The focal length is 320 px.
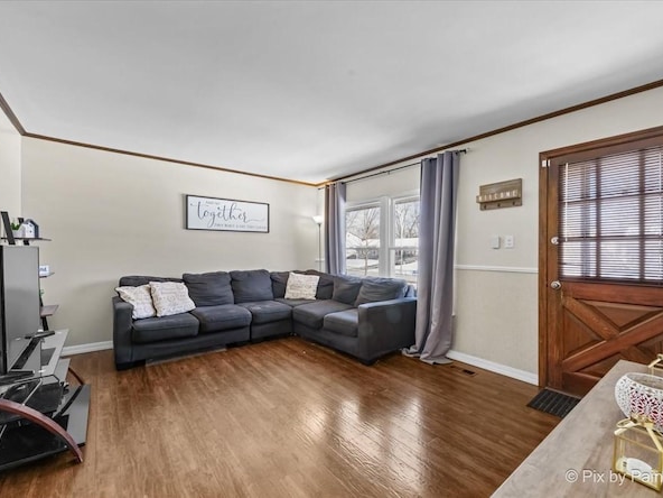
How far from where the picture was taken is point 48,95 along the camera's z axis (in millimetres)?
2518

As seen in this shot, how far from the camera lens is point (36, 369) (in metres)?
2.07

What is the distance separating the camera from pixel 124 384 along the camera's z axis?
2.85 metres

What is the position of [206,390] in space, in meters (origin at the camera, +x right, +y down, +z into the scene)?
(-1.06, 1.21, 2.73)

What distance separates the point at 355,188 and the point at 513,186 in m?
2.40

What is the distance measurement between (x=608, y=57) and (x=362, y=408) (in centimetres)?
285

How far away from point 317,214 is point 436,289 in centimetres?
295

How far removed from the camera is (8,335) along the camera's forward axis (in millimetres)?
1824

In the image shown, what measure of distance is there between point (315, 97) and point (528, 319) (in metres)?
2.66

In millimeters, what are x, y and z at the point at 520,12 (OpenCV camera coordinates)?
(943, -1177, 1549)

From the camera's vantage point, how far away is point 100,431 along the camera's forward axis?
6.98 feet

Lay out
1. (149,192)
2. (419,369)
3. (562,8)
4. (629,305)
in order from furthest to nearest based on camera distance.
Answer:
1. (149,192)
2. (419,369)
3. (629,305)
4. (562,8)

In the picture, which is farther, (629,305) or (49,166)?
(49,166)

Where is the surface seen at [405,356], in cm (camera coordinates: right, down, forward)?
(84, 120, 352)

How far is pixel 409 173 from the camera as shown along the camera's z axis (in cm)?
403

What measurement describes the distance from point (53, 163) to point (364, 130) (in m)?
3.38

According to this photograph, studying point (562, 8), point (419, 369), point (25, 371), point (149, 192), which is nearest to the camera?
point (562, 8)

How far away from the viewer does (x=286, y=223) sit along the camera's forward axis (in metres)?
5.33

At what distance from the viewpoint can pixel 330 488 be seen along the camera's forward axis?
161 centimetres

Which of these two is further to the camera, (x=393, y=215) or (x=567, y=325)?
(x=393, y=215)

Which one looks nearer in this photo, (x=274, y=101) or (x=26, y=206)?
(x=274, y=101)

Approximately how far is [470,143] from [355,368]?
2.63 meters

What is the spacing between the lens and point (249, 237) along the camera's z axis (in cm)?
493
